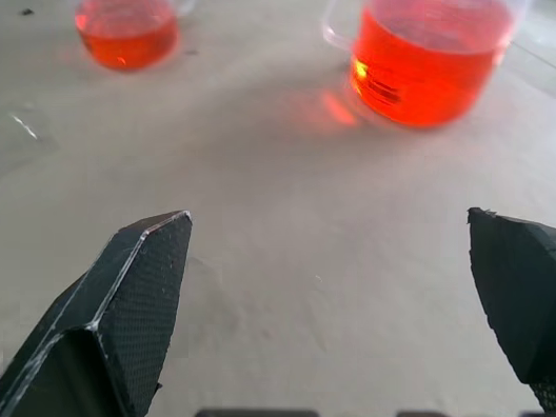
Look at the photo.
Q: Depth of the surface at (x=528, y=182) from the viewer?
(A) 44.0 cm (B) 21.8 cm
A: (B)
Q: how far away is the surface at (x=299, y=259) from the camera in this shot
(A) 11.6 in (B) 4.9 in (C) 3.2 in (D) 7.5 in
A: (D)
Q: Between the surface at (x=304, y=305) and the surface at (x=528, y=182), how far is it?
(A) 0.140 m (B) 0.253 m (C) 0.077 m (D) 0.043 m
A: (A)
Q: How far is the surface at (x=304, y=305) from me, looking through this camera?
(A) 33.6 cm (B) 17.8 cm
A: (B)
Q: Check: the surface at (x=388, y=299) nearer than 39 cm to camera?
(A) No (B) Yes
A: (B)
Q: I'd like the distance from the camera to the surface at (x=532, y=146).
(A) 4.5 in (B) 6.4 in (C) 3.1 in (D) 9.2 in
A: (D)
